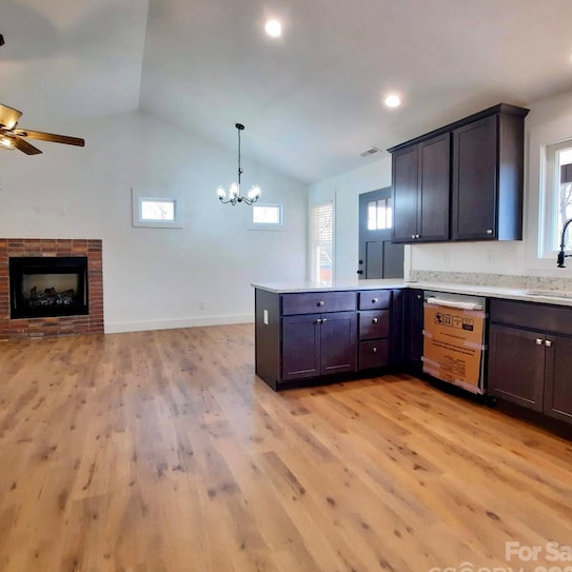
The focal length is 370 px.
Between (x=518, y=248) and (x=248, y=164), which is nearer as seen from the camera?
(x=518, y=248)

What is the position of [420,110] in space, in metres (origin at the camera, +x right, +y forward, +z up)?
(1.38, 3.72, 1.82)

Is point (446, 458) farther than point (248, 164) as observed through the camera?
No

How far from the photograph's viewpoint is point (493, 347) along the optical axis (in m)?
2.97

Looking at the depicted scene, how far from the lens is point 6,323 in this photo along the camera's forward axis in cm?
522

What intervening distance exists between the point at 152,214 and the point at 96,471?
14.8 feet

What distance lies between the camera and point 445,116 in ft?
12.1

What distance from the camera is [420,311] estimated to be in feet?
12.0

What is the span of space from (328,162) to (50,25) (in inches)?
149

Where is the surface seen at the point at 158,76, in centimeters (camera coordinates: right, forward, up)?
(-159, 440, 262)

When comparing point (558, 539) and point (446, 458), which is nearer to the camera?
point (558, 539)

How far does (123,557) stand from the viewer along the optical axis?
1.55 meters

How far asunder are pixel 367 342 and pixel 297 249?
3.60 meters

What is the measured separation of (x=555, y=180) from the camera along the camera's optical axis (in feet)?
10.3

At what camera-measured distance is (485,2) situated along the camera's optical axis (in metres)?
2.34

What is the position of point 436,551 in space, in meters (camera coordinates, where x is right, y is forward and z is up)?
(0.63, 1.62, -1.11)

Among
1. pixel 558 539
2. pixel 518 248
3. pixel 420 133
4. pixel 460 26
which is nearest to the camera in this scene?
pixel 558 539

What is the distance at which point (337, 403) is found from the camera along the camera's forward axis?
10.3 feet

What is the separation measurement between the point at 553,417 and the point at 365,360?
152 cm

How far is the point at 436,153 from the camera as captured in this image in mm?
3645

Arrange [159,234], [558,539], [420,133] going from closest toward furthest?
1. [558,539]
2. [420,133]
3. [159,234]

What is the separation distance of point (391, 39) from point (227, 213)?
160 inches

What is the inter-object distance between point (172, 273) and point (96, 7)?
12.5ft
